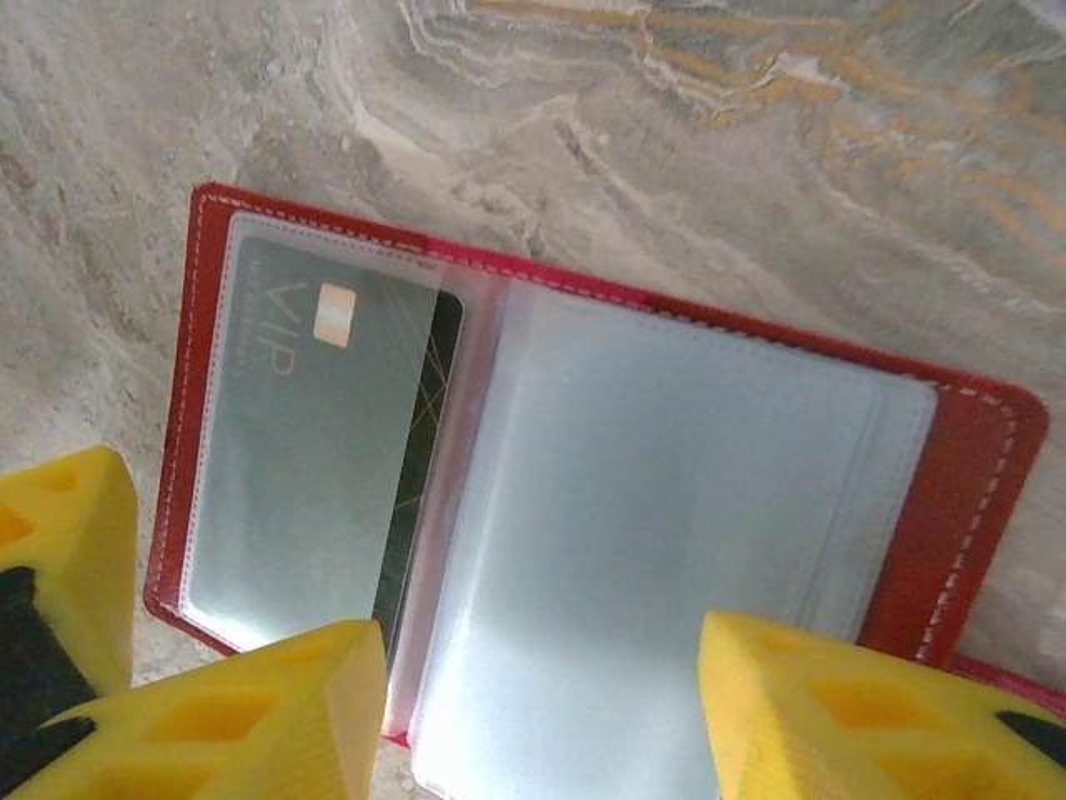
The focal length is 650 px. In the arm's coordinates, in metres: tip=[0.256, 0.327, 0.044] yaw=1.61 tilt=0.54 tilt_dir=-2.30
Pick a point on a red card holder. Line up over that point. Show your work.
Red card holder: at (990, 425)
Going straight down, the gripper lands at: (602, 582)
Offset right in the image ≈ 0.058 m
Offset up in the image ≈ 0.031 m
Image right, in the arm's axes = (cos(yaw), sin(yaw)) = (cos(1.61), sin(1.61)) = (-0.039, 0.999)
Image up, in the arm's axes = (-sin(yaw), cos(yaw)) = (-0.999, -0.039)
Move = offset right × image right + offset up × image up = 0.058 × (-0.039, 0.999) + 0.031 × (-0.999, -0.039) = (-0.033, 0.057) m
Target = tip + move = (0.256, 0.327) + (-0.033, 0.057) = (0.223, 0.384) m
Distance to move = √((-0.033)² + 0.057²) = 0.066 m
Lined up before the move (within 0.02 m)? 0.066 ≥ 0.02, so no
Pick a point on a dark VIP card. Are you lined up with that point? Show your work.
Dark VIP card: at (330, 367)
Going straight down, the gripper lands at: (602, 582)
Offset right in the image ≈ -0.055 m
Offset up in the image ≈ 0.040 m
Image right, in the arm's axes = (cos(yaw), sin(yaw)) = (cos(1.61), sin(1.61)) = (-0.039, 0.999)
Image up, in the arm's axes = (-sin(yaw), cos(yaw)) = (-0.999, -0.039)
Move = offset right × image right + offset up × image up = -0.055 × (-0.039, 0.999) + 0.040 × (-0.999, -0.039) = (-0.038, -0.057) m
Target = tip + move = (0.256, 0.327) + (-0.038, -0.057) = (0.218, 0.270) m
Distance to move = √((-0.038)² + (-0.057)²) = 0.069 m
Lined up (within 0.02 m)? 0.069 ≥ 0.02, so no
